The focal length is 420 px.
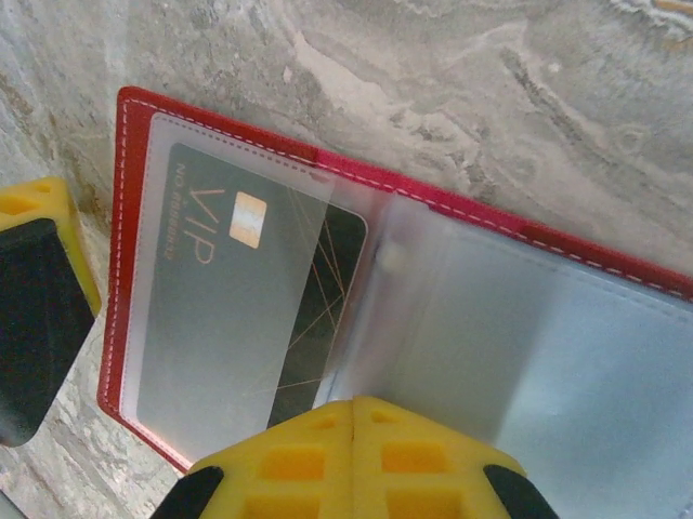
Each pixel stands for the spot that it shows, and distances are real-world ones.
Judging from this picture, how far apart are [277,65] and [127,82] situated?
50mm

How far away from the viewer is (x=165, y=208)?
113 millimetres

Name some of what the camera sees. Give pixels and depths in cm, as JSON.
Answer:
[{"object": "card holder", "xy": [520, 281], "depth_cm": 7.6}, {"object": "black VIP card", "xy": [217, 313], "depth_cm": 11.1}]

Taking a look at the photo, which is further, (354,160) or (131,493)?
(131,493)

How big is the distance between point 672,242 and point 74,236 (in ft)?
0.416

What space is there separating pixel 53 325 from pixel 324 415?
7.4 cm

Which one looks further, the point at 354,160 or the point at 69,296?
the point at 69,296

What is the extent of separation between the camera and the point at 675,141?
2.57 inches

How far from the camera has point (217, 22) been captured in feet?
0.321

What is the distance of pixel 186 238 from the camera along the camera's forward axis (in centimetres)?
11.2

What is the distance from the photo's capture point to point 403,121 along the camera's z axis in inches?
3.28

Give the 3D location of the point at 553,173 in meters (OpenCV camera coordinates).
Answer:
(0.036, -0.015, 0.073)

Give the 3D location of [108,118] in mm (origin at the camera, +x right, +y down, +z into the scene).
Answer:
(-69, -41, 121)

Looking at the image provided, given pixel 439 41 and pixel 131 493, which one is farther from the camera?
pixel 131 493

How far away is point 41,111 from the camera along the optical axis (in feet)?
0.438

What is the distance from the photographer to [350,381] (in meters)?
0.097

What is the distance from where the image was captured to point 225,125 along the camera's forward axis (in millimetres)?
100

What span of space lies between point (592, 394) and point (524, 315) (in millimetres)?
18
